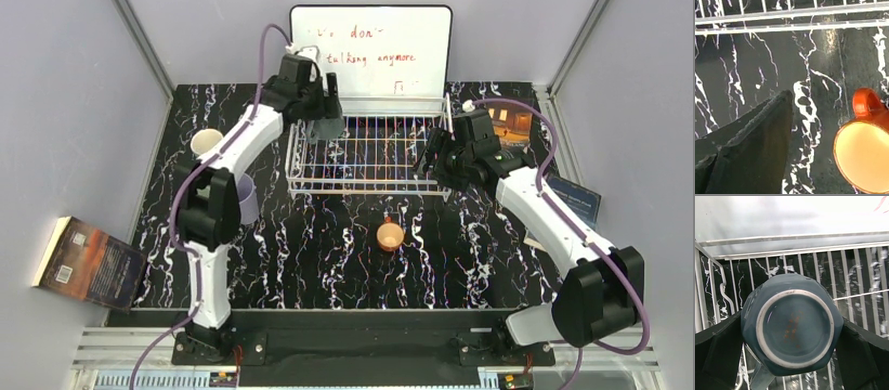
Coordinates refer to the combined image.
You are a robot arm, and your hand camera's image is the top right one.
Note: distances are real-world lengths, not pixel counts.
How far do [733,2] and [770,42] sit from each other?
61 mm

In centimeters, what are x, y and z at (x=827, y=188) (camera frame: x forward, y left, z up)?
(41.2, -3.9, -9.8)

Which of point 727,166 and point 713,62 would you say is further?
point 713,62

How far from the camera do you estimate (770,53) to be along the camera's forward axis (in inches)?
15.69

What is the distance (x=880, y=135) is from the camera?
0.915 ft

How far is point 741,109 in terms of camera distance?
457 millimetres

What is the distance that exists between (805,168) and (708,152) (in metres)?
0.34

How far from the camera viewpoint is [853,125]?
292 mm

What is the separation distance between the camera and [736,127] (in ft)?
0.37

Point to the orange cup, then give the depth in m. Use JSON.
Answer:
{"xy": [875, 150], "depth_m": 0.287}

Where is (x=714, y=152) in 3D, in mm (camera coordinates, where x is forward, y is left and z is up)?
(95, 18, -13)

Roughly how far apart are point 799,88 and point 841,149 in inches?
4.00

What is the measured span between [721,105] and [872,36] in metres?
0.23

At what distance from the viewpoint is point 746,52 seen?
1.380ft

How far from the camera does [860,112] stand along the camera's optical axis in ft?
0.95

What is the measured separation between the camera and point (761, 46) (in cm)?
40.3
